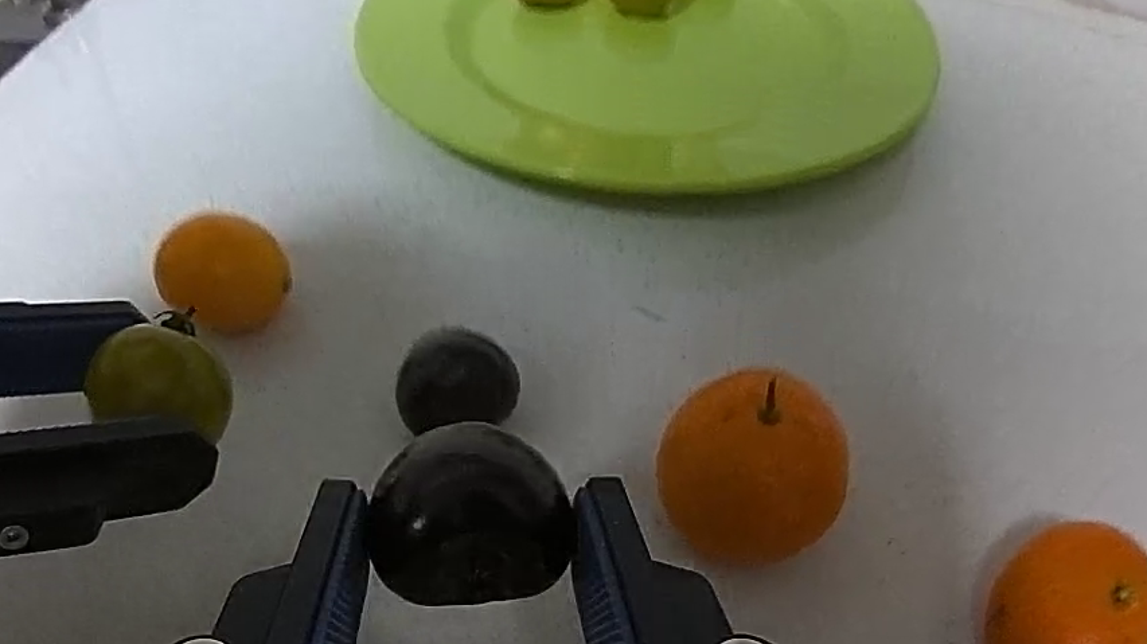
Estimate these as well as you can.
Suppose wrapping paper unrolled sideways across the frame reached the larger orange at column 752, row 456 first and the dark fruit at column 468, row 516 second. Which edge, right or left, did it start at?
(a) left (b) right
b
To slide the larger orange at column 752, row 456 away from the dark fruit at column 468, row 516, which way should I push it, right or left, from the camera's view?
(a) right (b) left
a
